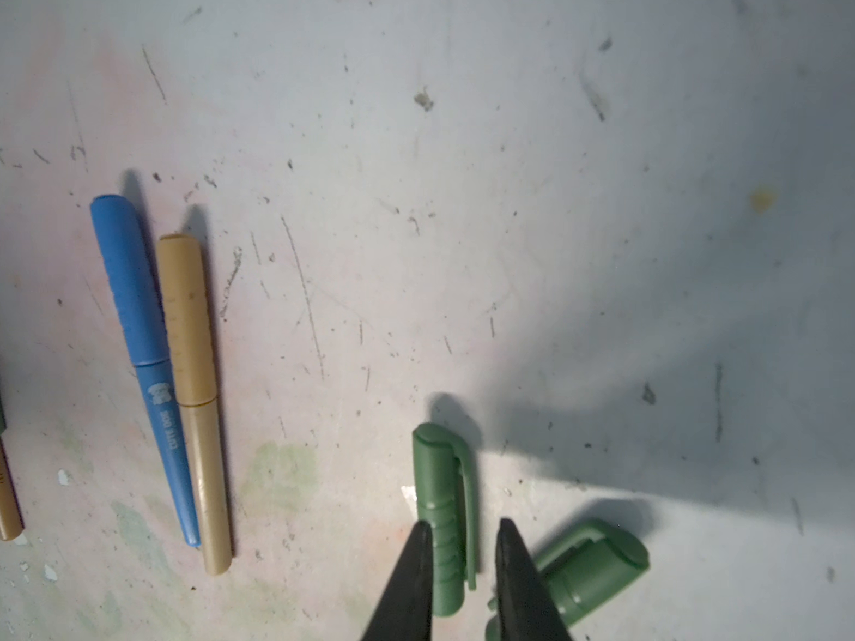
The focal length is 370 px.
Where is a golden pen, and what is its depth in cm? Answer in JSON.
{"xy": [182, 280], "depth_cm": 12.8}
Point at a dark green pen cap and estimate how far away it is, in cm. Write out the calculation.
Location: (444, 467)
Edges: (440, 426), (456, 611)
Span in pixels = sqrt((456 - 440)^2 + (611 - 426)^2) = 186 px
Actual span ≈ 5.9 cm
Distance = focal length * actual span / span in pixels = 370 * 5.9 / 186 = 11.7 cm
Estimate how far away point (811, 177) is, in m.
0.074
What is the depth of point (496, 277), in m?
0.100
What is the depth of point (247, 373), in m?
0.141
